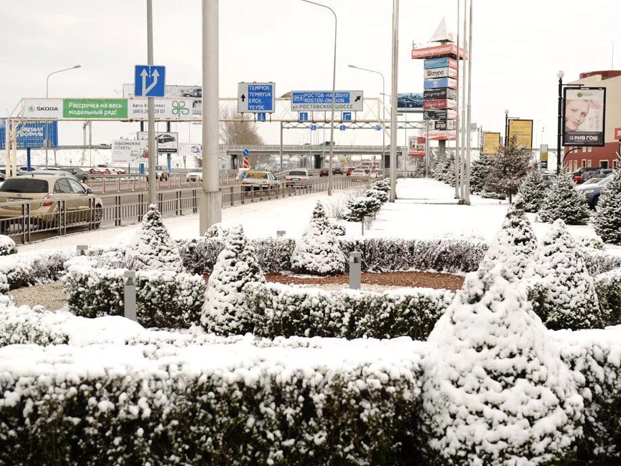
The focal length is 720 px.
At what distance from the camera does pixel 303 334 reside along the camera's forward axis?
736 centimetres

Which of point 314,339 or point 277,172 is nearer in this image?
point 314,339

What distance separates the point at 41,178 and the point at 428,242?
13.9 meters

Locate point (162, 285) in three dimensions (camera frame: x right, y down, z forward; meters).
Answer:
(-1.66, 0.59, 8.00)

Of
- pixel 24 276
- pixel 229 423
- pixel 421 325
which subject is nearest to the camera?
pixel 229 423

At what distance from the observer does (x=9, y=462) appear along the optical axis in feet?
12.6

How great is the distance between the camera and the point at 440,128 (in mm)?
68570

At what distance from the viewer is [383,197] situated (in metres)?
31.2

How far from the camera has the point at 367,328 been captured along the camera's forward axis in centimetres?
731

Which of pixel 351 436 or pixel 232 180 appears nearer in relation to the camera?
pixel 351 436

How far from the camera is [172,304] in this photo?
26.4ft

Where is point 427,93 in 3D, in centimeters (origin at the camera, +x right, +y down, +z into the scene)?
(1111, -1330, 6878)

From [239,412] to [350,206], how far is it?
20380 millimetres

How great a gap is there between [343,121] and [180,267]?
6431 cm

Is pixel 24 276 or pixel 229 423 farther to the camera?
pixel 24 276

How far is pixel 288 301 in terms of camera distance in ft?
24.0

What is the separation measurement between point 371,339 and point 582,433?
1491 millimetres

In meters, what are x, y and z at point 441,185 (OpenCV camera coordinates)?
(11.59, -4.18, 64.08)

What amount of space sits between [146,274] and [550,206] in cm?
2006

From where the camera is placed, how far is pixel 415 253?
12325 mm

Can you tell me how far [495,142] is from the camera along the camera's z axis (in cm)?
8048

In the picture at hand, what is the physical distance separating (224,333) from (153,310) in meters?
1.22

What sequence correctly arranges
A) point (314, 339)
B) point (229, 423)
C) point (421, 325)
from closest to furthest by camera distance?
point (229, 423)
point (314, 339)
point (421, 325)
